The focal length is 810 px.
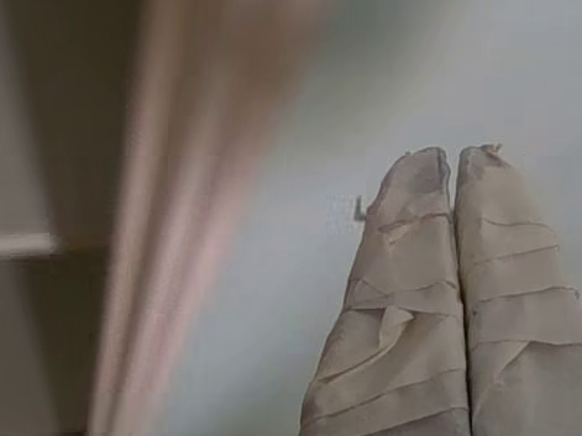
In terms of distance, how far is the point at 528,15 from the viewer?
0.196 metres

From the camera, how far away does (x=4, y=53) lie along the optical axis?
1.545 feet

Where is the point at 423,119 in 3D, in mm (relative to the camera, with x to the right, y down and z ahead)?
(38, -28, 231)

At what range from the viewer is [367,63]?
0.670 feet

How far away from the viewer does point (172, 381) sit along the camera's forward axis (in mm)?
411

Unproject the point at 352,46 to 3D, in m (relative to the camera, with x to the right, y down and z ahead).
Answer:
(0.015, -0.042, 0.197)

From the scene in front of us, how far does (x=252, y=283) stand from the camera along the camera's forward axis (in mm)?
318

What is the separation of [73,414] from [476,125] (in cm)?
71.0

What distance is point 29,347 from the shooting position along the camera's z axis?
87.0cm

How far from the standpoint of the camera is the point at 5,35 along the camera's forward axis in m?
0.476

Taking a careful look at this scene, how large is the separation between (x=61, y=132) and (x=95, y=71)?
45mm

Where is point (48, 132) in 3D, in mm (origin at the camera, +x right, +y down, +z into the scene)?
(-131, -46, 455)

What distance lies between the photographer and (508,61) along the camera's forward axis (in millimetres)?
212

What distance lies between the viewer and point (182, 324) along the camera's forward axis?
34.0 centimetres
